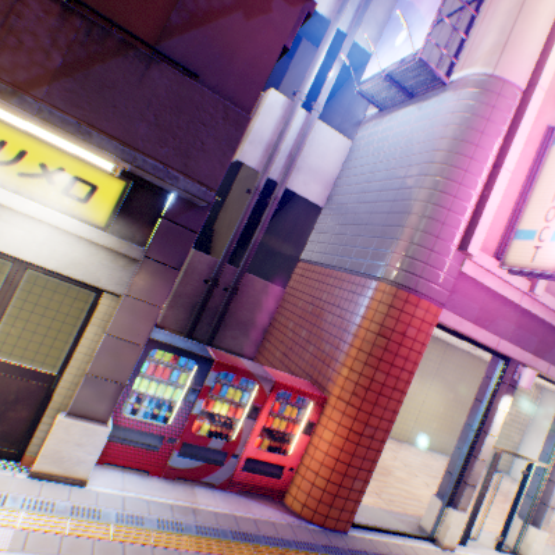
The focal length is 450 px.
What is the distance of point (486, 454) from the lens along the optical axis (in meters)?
9.03

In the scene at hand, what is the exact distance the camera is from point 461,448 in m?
9.42

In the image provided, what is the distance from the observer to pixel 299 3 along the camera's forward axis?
5.91 m

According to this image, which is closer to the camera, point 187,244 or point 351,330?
point 187,244

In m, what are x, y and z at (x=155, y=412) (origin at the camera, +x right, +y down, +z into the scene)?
(-1.90, 2.17, 7.57)

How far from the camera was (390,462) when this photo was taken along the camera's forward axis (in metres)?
13.6

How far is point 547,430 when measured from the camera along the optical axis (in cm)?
1884

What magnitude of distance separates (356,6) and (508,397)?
35.9ft

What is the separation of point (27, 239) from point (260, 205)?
10.5m

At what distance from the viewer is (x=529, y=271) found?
7.31 m

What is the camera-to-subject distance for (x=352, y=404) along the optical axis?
8.01 metres

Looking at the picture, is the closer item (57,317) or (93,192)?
(93,192)

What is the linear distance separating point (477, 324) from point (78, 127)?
7.46 meters

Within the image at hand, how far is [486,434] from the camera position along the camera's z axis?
897 cm

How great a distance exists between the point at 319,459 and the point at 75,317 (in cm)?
538

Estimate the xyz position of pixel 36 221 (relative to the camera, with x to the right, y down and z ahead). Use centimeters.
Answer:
(-293, -69, 606)

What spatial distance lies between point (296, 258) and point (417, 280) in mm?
5169

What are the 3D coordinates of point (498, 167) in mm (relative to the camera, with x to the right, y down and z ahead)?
(4195, -2080, 7869)

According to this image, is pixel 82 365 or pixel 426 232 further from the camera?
pixel 426 232

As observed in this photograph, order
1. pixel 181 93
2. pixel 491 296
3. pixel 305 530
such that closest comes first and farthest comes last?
pixel 181 93
pixel 305 530
pixel 491 296

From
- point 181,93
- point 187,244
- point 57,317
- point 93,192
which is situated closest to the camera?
point 181,93

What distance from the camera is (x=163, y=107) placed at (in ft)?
18.0

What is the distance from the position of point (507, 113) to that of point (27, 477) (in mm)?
9740
